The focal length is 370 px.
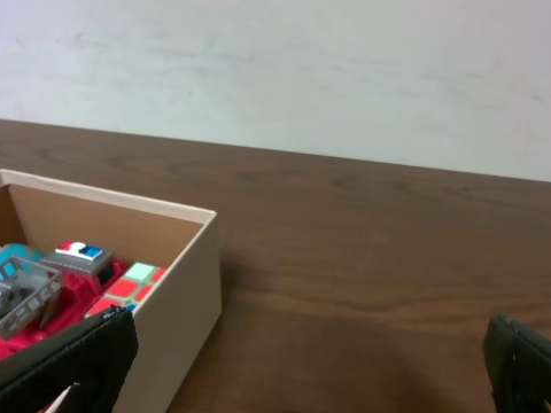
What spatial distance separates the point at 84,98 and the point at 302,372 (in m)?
0.572

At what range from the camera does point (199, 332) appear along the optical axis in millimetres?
276

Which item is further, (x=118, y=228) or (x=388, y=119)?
(x=388, y=119)

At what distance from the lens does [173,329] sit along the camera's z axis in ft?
0.753

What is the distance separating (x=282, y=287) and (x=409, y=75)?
0.358m

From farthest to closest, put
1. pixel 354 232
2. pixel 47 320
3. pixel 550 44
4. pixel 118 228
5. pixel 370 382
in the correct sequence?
pixel 550 44, pixel 354 232, pixel 118 228, pixel 370 382, pixel 47 320

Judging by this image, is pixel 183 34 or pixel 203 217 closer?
pixel 203 217

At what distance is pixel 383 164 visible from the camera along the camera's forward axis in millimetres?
586

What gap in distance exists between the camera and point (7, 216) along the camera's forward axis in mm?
308

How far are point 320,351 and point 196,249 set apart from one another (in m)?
0.129

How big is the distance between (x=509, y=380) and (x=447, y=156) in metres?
0.541

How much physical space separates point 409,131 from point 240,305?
382mm

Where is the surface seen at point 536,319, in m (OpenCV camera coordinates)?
(0.237, 0.103, 0.317)

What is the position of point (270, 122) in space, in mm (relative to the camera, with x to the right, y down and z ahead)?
(-7, -133, 589)

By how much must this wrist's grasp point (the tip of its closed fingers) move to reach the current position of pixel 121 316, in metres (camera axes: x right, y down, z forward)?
(-0.047, -0.006, 0.004)

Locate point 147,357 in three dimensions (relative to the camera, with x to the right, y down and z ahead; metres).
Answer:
(-0.066, 0.079, 0.200)

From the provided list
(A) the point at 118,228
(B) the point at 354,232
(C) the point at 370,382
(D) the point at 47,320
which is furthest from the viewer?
(B) the point at 354,232

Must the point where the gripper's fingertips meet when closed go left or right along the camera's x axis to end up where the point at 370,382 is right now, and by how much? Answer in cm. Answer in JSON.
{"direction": "right", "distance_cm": 6.1}

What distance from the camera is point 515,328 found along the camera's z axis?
78 mm

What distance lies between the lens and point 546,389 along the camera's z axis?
0.220 ft

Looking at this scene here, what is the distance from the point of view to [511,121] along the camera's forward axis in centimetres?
51.5

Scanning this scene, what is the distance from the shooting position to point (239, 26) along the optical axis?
0.526 m

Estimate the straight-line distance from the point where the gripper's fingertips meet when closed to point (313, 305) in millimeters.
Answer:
241

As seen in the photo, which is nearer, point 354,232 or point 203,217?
point 203,217

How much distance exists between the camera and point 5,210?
30.6cm

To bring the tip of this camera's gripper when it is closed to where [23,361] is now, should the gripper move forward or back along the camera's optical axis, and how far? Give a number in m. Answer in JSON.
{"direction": "back", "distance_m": 0.022}

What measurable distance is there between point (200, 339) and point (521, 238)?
1.261 feet
